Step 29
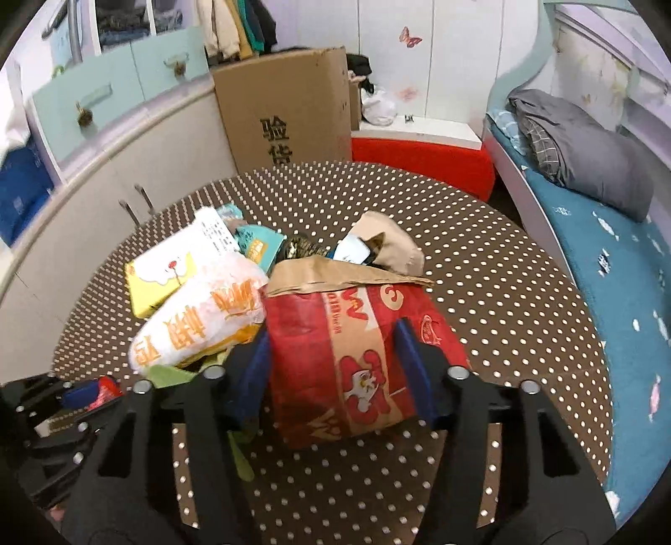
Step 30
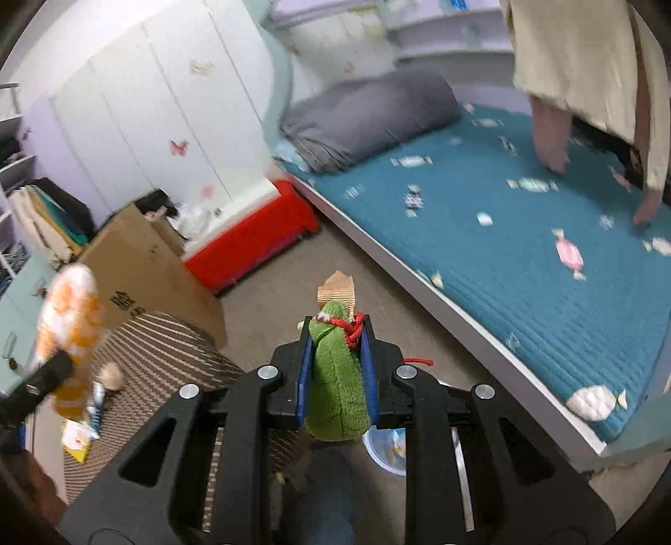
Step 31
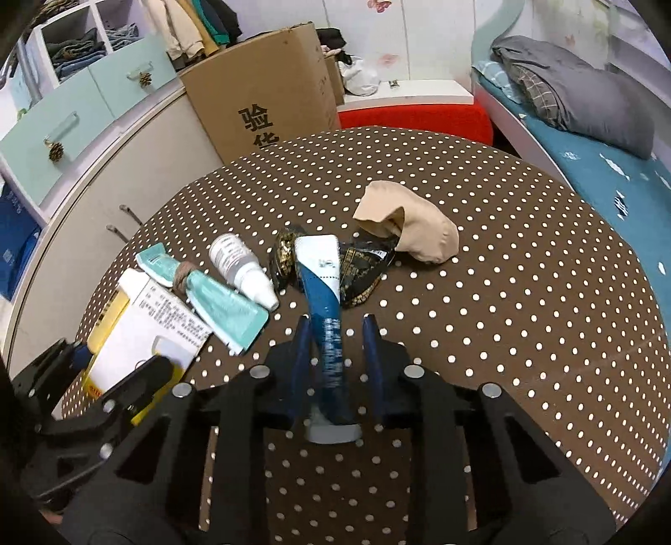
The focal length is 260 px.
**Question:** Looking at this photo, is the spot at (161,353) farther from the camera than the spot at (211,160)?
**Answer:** No

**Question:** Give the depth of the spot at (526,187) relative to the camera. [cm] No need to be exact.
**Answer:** Depth: 16 cm.

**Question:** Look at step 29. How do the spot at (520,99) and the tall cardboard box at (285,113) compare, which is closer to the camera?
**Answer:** the tall cardboard box at (285,113)

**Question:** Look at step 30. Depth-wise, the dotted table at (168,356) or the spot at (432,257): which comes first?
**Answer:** The dotted table at (168,356) is nearer.

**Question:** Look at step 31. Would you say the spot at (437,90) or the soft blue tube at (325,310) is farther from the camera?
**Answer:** The spot at (437,90) is farther.

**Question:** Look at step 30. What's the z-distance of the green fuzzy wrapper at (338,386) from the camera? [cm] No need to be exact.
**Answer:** Looks like 10 cm.

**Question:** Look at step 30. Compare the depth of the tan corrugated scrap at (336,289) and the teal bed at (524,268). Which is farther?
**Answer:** I think the teal bed.

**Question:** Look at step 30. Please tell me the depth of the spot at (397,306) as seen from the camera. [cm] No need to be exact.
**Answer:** Maybe 104 cm.

